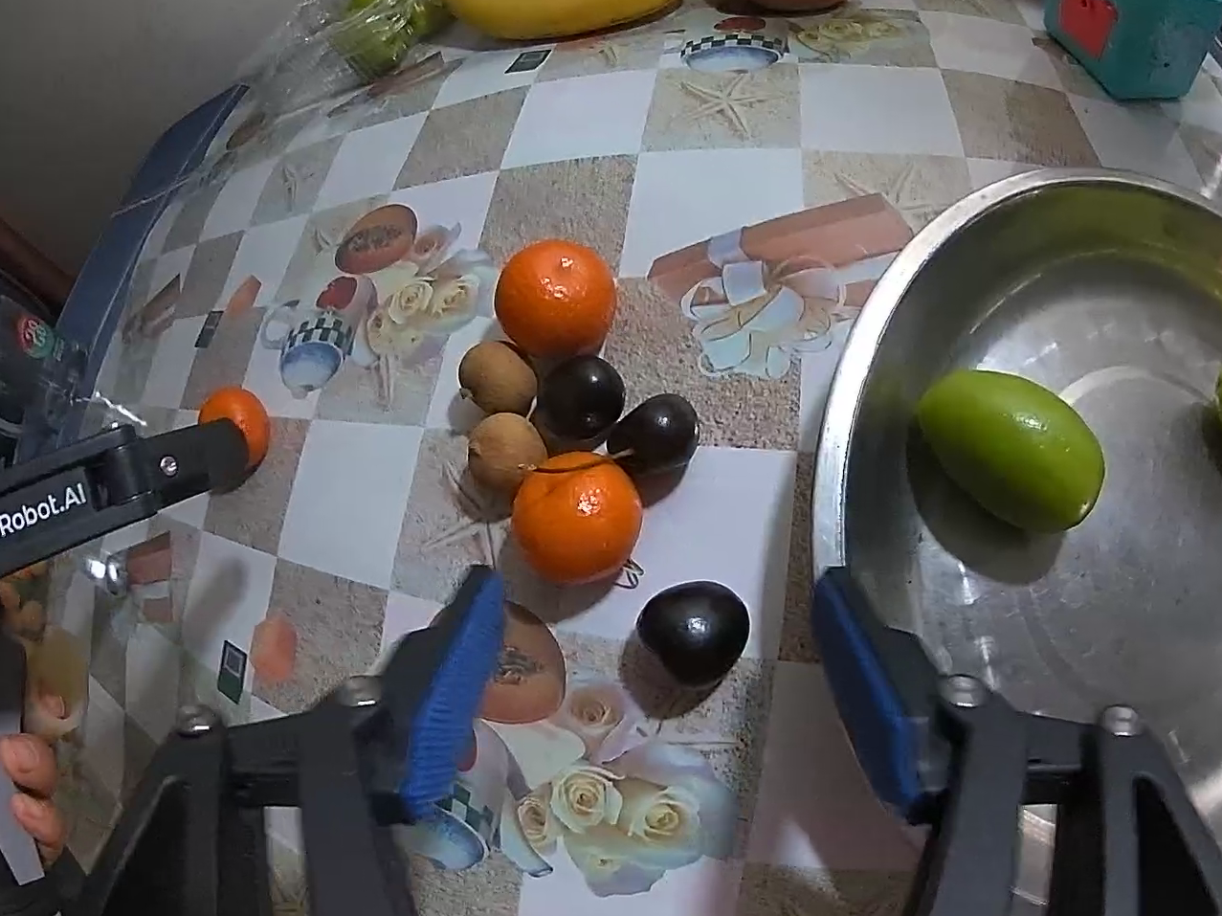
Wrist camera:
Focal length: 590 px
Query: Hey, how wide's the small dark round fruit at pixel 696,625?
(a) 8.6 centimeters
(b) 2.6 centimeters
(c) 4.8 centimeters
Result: (b)
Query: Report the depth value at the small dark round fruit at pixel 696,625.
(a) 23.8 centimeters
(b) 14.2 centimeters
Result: (b)
